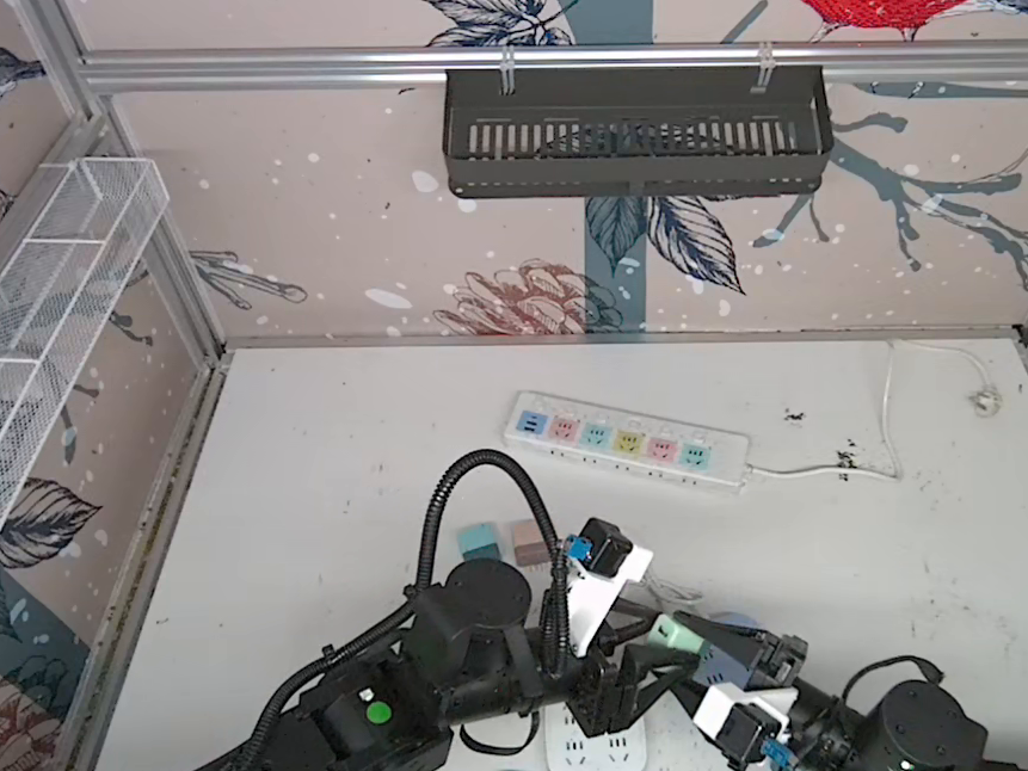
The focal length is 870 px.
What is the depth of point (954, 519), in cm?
105.1
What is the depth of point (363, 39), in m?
0.93
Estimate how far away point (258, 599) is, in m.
0.98
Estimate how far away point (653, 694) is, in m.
0.65
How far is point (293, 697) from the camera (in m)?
0.55
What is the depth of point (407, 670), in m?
0.58
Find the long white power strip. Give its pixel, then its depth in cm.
(621, 438), 108.8 cm
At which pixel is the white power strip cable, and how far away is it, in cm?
(935, 347), 120.0 cm
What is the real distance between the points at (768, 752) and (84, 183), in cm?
87.8
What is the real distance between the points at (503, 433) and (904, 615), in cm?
51.6
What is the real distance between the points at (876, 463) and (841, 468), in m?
0.05
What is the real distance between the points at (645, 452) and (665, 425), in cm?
5.6
